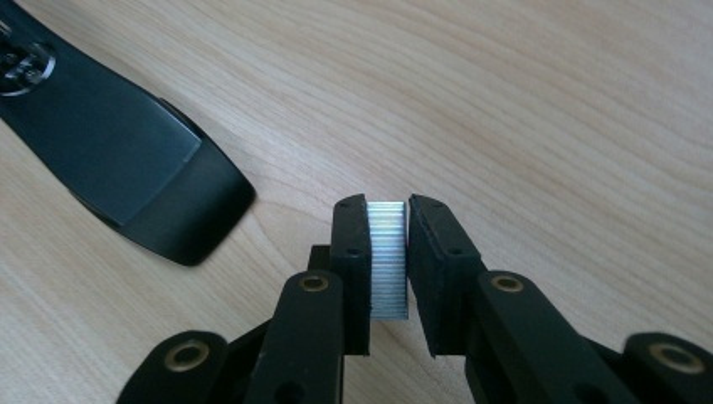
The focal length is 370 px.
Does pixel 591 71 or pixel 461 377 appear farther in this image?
pixel 591 71

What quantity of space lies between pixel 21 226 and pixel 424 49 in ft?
0.601

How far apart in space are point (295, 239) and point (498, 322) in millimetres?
93

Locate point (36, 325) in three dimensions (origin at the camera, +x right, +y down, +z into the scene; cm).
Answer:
(-11.6, 4.5, 13.2)

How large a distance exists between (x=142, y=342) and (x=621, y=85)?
0.219m

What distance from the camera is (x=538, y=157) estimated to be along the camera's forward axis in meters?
0.148

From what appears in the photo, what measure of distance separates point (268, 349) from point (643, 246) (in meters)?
0.147

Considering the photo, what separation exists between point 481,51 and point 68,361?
0.205 metres

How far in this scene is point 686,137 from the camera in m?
0.150

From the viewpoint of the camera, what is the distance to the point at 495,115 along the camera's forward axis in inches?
6.08

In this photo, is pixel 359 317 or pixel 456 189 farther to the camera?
pixel 456 189

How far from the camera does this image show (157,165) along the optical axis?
0.134 metres

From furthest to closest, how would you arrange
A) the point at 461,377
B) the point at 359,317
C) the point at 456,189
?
the point at 456,189 → the point at 461,377 → the point at 359,317

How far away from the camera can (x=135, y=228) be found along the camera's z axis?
129mm

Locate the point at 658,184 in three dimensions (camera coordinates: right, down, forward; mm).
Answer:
(120, -7, 144)

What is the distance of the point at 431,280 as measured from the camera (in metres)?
0.079

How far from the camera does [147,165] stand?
0.135m

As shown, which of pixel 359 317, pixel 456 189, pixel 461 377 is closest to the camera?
pixel 359 317

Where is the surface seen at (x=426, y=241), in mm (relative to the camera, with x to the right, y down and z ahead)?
(16, 9, 83)

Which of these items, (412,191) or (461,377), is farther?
(412,191)

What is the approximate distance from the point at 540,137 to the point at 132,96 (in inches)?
6.54

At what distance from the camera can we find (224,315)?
5.20 inches

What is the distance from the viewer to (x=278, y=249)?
0.139 m
